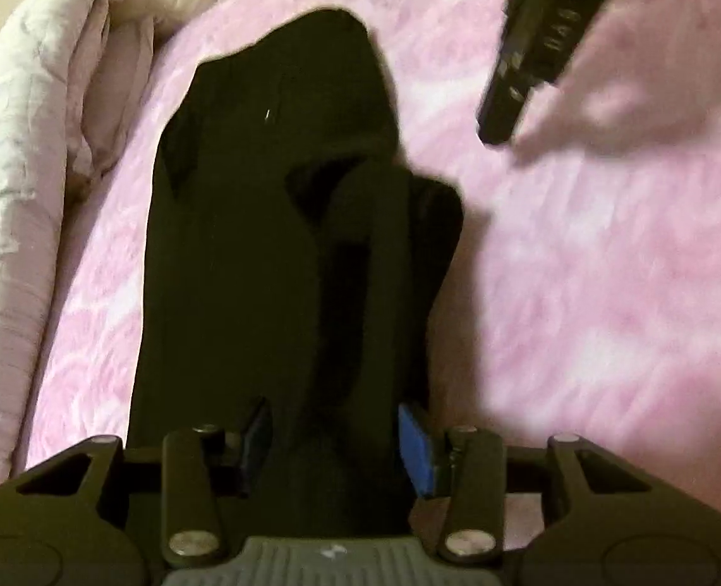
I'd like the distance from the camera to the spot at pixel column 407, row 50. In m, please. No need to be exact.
around 0.33 metres

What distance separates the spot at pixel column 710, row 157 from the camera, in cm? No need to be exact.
around 18 centimetres

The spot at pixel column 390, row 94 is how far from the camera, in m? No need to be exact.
around 0.32 metres

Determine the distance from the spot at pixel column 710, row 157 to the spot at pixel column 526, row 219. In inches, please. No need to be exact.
around 4 inches

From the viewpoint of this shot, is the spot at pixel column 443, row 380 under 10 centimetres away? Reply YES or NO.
NO

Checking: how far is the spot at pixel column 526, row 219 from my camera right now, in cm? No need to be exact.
around 22 centimetres

